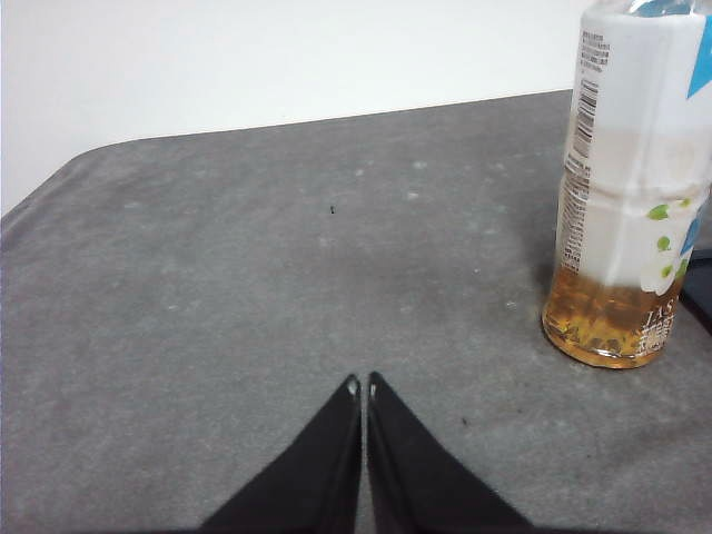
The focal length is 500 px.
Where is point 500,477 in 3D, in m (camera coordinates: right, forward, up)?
(0.060, 0.225, -0.093)

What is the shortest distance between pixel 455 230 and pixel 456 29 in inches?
13.47

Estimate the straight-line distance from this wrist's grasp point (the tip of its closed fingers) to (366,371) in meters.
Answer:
0.17

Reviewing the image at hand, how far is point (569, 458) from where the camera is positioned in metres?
0.23

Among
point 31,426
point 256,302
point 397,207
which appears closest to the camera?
point 31,426

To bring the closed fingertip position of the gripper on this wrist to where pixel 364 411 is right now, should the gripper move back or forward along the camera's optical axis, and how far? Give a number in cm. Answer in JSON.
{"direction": "forward", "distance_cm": 12.2}

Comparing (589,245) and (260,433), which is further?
(260,433)

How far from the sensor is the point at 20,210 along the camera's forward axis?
51.8 centimetres

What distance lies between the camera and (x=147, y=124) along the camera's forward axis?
660mm

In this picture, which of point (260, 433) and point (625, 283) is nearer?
point (625, 283)

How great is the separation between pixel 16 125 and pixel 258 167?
1.151ft

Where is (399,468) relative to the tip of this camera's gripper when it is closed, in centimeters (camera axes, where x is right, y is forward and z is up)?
(0.5, -4.3, -0.2)

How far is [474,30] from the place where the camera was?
0.62 m

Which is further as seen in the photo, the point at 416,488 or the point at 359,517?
the point at 359,517

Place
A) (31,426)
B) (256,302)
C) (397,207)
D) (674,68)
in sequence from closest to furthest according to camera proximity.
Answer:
(674,68) → (31,426) → (256,302) → (397,207)

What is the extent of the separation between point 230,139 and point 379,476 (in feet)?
2.01

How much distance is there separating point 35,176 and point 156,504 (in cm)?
62.1

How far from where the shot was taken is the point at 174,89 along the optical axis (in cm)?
63.9

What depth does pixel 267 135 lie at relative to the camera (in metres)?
0.65

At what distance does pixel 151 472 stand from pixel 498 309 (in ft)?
0.70

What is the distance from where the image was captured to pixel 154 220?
47.0cm

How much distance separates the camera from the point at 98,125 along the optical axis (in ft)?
2.16

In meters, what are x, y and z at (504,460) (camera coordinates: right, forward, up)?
(0.064, 0.232, -0.088)

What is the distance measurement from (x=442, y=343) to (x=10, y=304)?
32.0 centimetres

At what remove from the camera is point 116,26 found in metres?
0.60

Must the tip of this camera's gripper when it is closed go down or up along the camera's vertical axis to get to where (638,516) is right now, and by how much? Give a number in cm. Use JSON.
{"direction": "down", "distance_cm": 7.1}

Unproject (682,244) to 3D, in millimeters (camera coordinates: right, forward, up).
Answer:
(131, 210, 10)
